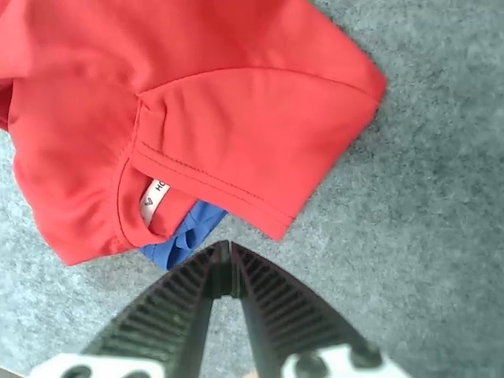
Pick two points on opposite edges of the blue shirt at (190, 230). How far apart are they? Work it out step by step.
Physical span ≈ 5.3 cm
Opposite edges: (153, 261), (218, 208)
Span in pixels = √((218 − 153)² + (261 − 208)²) = 84 px
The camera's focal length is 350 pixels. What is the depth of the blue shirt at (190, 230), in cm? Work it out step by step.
Distance from the camera = focal length × physical span ÷ span in pixels = 350 × 5.3 ÷ 84 = 22.1 cm
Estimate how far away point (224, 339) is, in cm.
23.4
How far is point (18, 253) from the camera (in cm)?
24.8
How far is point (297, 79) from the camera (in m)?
0.192
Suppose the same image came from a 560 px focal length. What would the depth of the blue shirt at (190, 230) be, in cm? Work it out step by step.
Distance from the camera = focal length × physical span ÷ span in pixels = 560 × 5.3 ÷ 84 = 35.3 cm
